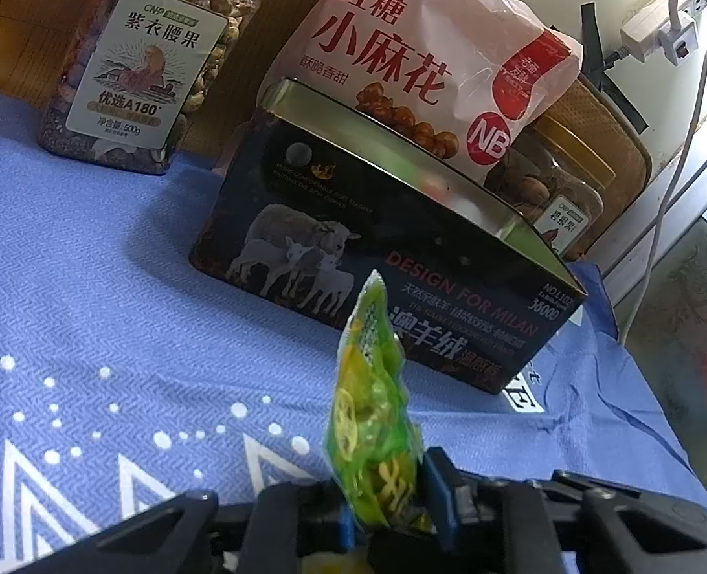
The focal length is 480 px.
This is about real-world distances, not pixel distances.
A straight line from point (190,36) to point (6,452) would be 21.8 cm long.
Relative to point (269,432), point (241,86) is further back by 17.1 cm.
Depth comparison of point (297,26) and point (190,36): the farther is point (297,26).
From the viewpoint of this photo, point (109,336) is 15.6 cm away.
